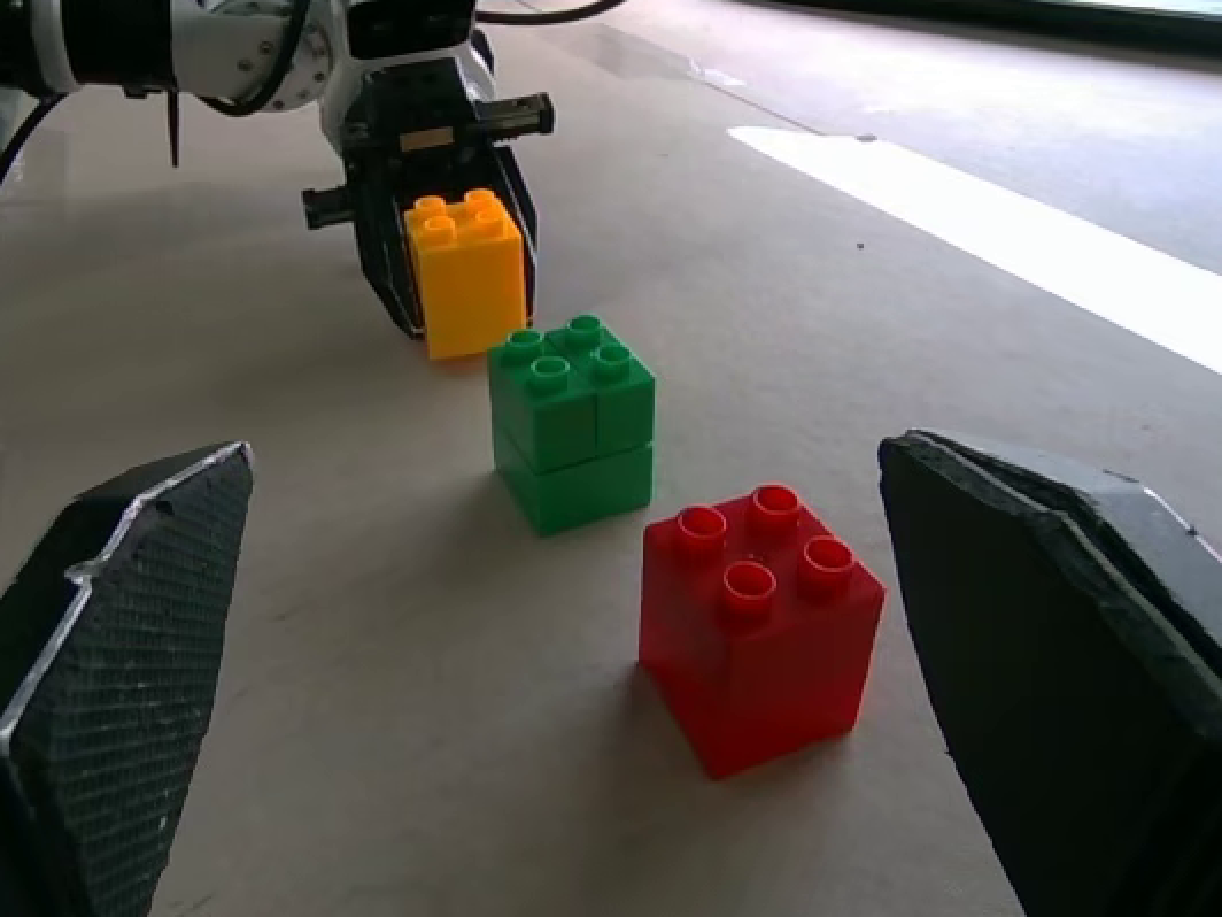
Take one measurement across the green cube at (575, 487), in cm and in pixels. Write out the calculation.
Real size ≈ 3.6 cm
Edges: (505, 478), (648, 497)
Size in pixels = sqrt((648 - 505)^2 + (497 - 478)^2) = 144 px
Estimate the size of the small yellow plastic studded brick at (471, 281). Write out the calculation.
Real size ≈ 4.6 cm
Edges: (459, 203), (483, 350)
Size in pixels = sqrt((483 - 459)^2 + (350 - 203)^2) = 149 px
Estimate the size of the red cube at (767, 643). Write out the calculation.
Real size ≈ 4.7 cm
Edges: (718, 507), (804, 742)
Size in pixels = sqrt((804 - 718)^2 + (742 - 507)^2) = 250 px
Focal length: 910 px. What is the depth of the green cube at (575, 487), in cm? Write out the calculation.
Distance = focal length * real size / size in pixels = 910 * 3.6 / 144 = 22.8 cm
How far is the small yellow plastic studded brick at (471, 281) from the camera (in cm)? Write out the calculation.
Distance = focal length * real size / size in pixels = 910 * 4.6 / 149 = 28.1 cm
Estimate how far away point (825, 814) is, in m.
0.158
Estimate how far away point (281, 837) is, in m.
0.161
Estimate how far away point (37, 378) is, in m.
0.300
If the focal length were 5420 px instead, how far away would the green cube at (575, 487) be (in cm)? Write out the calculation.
Distance = focal length * real size / size in pixels = 5420 * 3.6 / 144 = 135.5 cm
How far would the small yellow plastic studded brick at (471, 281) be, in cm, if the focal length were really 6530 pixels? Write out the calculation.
Distance = focal length * real size / size in pixels = 6530 * 4.6 / 149 = 201.6 cm
